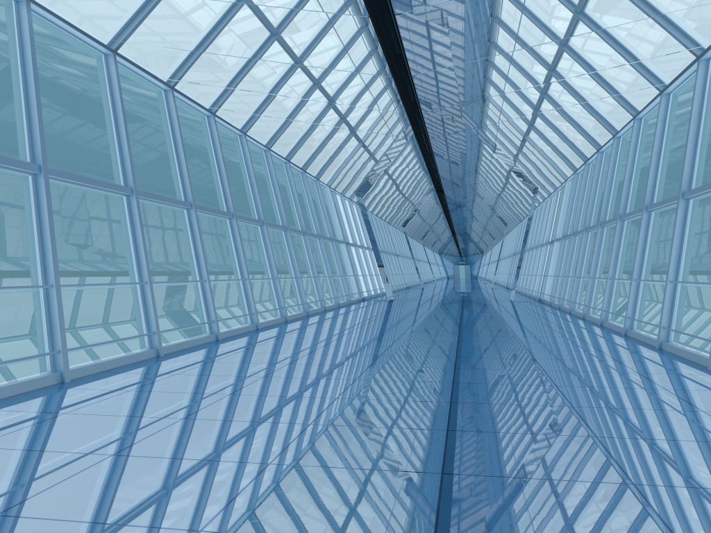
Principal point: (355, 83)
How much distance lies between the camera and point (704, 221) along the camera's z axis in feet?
80.6

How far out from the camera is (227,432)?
416cm

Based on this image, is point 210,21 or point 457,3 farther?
point 210,21

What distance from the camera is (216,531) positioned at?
8.39 ft

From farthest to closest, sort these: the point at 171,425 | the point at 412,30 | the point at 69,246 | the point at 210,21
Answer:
the point at 69,246 > the point at 210,21 > the point at 412,30 > the point at 171,425

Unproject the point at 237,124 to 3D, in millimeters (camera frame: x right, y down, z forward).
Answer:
(-2808, 977, 13945)

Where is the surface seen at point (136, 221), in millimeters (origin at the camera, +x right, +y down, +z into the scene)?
(-3190, 2005, 8560)

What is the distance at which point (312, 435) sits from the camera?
4.07 metres

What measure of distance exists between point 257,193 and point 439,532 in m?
12.4

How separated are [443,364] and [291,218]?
84.2 ft

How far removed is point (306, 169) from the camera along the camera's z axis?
20.1 m

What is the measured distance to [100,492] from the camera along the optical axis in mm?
3018

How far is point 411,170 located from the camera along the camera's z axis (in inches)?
615

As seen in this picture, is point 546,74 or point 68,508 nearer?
point 68,508

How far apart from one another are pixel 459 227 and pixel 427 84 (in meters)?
29.1

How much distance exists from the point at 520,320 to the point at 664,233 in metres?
13.1

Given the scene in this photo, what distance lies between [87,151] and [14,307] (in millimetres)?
10980

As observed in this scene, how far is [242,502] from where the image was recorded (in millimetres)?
2889

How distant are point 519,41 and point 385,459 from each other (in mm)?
5096

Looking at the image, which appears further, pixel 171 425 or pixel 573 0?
pixel 573 0

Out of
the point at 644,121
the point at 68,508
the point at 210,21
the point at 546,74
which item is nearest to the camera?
the point at 68,508

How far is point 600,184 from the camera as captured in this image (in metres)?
28.7

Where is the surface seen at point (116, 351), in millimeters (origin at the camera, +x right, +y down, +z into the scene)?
(-13734, 15402, 33754)
